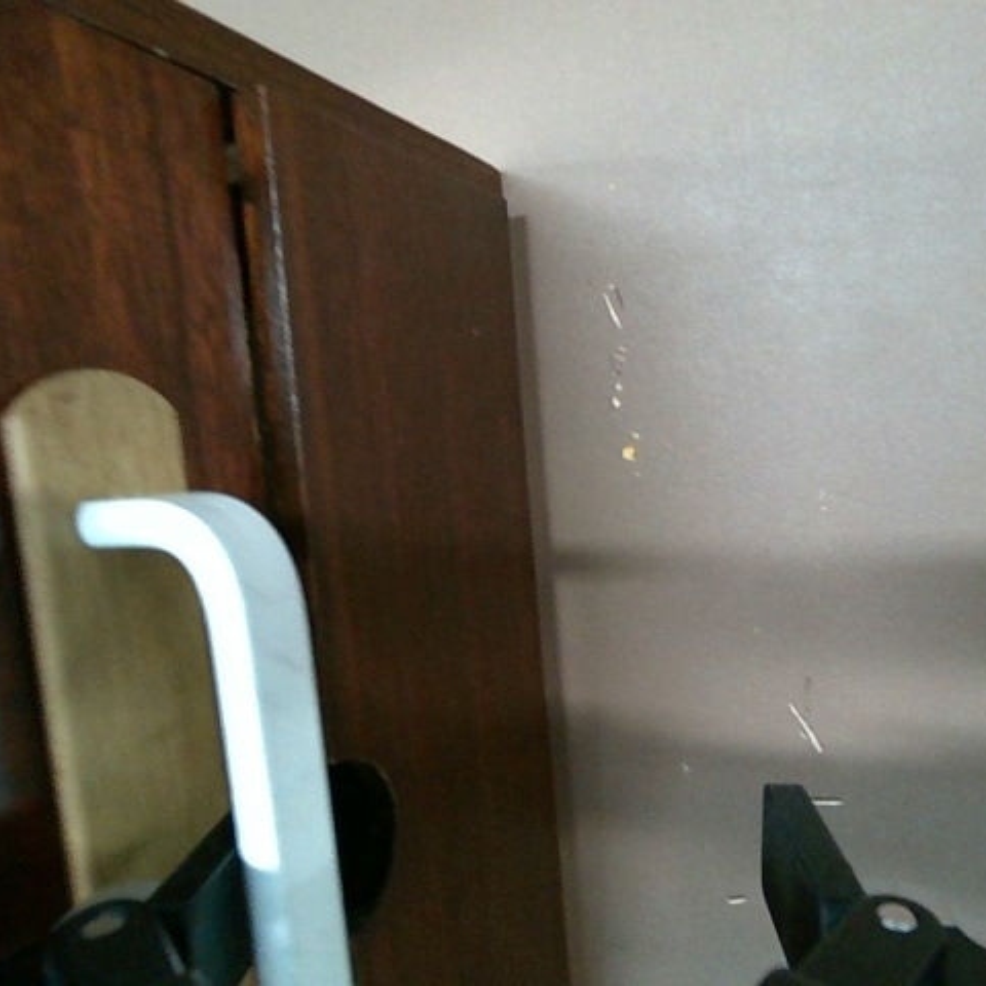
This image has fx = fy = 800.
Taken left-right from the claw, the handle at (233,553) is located 0.041 m to the left.
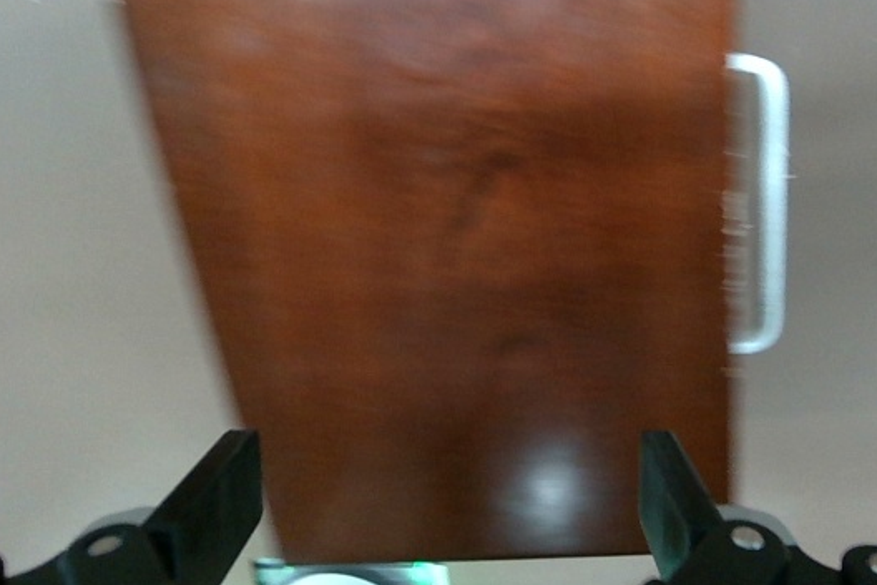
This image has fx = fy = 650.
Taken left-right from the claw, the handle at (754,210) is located 0.213 m to the right.
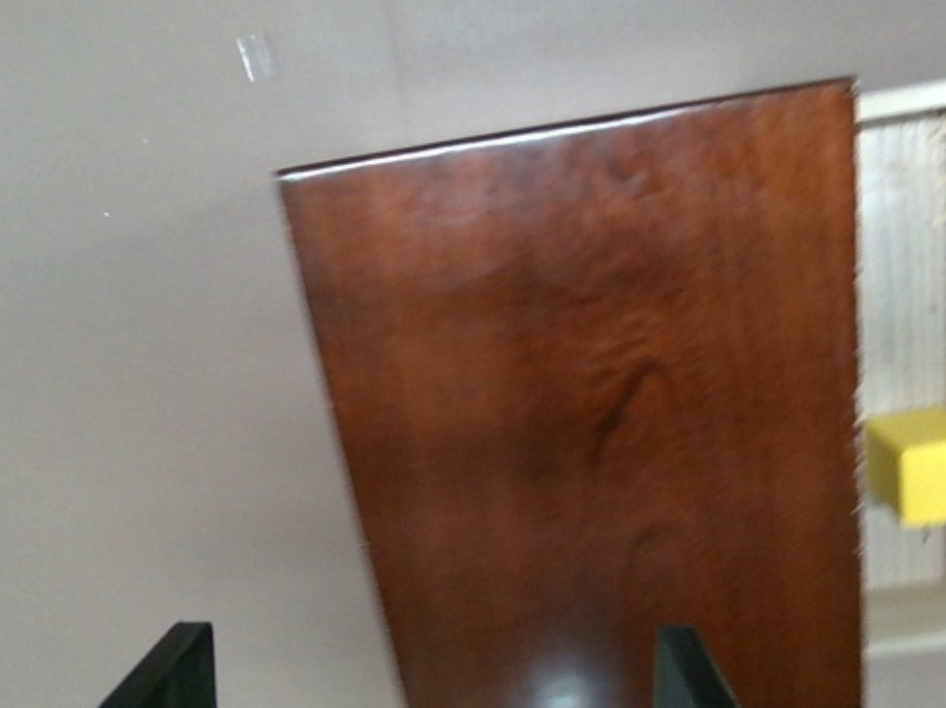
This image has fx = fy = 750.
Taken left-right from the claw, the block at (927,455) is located 0.255 m to the right.
